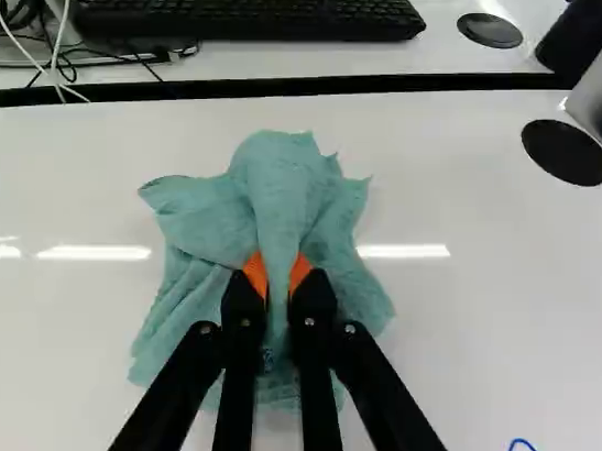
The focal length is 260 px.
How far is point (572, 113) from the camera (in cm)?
28.6
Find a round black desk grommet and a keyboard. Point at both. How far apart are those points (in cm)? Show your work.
Round black desk grommet: at (486, 29), depth ~ 35.8 cm
Keyboard: at (232, 12), depth ~ 32.8 cm
Offset across the image ~ 35.0 cm
Depth offset = 35.8 - 32.8 = 3.0 cm
Distance = sqrt(offset across the image**2 + depth offset**2) = sqrt(35.0**2 + 3.0**2) = 35.1 cm
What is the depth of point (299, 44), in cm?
35.0
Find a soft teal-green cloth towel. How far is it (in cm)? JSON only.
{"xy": [283, 201], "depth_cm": 15.8}
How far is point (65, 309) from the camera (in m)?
0.198
